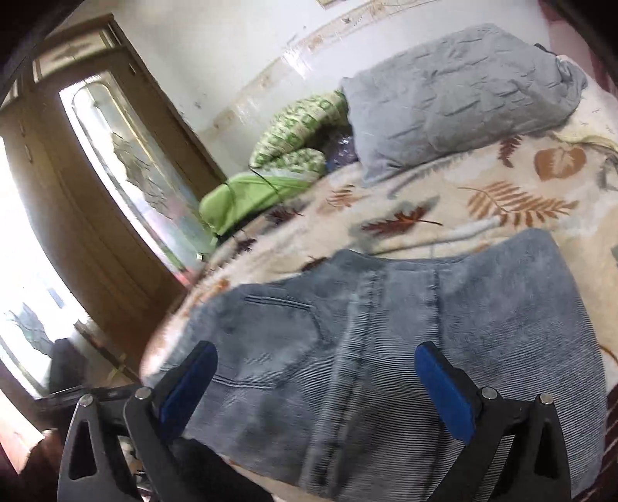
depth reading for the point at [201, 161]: 44.1 in
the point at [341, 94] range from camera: 23.1 in
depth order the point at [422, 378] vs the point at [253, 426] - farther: The point at [253, 426]
